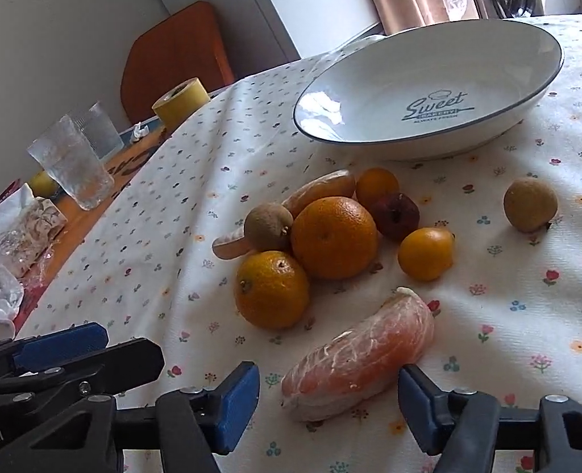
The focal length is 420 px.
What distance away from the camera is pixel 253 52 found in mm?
1099

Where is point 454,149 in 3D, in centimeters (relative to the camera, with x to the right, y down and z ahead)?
(9.7, -5.3, 23.7)

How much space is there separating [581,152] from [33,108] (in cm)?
138.4

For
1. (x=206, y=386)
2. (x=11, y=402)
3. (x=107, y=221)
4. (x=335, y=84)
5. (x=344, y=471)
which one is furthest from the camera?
(x=107, y=221)

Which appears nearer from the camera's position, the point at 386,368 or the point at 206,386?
the point at 386,368

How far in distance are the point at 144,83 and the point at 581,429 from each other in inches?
54.53

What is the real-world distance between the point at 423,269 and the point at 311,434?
8.9 cm

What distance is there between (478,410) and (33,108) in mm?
1410

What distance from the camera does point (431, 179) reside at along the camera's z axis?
0.246m

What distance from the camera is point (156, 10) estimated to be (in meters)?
1.261

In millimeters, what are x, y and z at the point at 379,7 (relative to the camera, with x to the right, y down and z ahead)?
(244, -680, 1101)

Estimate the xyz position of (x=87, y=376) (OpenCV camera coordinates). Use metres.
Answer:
(-0.075, 0.049, 0.135)

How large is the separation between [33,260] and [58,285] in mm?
156

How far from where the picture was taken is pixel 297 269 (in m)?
0.205

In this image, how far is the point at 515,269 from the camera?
6.83 inches

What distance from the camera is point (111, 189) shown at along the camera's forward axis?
55.7 centimetres

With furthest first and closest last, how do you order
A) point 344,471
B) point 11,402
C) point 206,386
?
point 206,386 > point 344,471 > point 11,402

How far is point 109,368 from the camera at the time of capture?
144mm

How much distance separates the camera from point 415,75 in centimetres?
34.2

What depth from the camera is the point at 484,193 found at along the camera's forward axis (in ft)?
0.717

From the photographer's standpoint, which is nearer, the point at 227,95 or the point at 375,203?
the point at 375,203

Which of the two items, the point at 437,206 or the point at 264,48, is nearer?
the point at 437,206

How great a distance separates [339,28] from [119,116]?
0.759m
